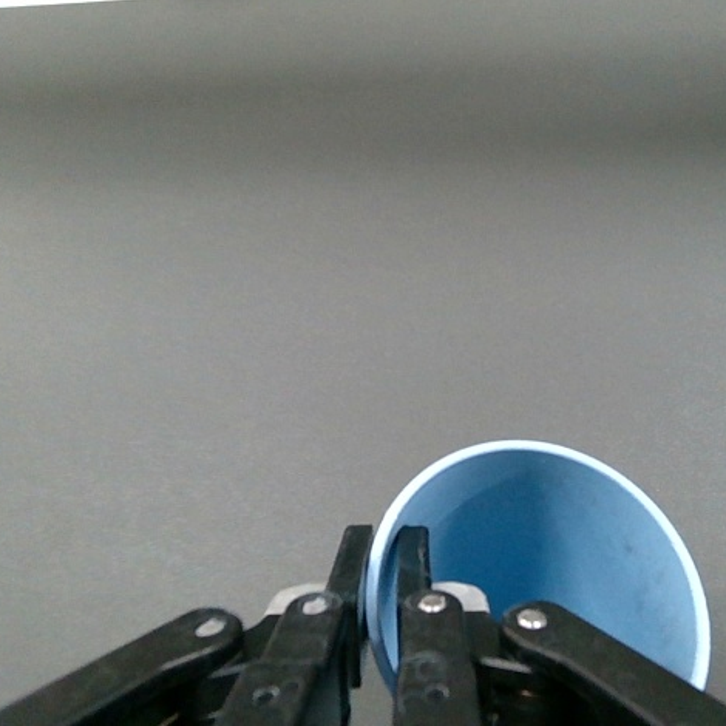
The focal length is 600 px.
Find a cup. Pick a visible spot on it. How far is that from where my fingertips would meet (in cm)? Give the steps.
Where the fingertips would meet: at (388, 588), depth: about 16.4 cm
Cup: at (530, 521), depth: about 18.2 cm
Ahead = object depth - fingertip depth = 18.2 - 16.4 = 1.8 cm
Right of the fingertips: about 4.2 cm
Down from the fingertips: about -1.4 cm
Straight-line distance = sqrt(ahead^2 + right^2 + down^2) = sqrt(1.8^2 + 4.2^2 + (-1.4)^2) = 4.8 cm
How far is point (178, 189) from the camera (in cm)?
36.9
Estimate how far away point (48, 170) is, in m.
0.38
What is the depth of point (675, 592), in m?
0.15
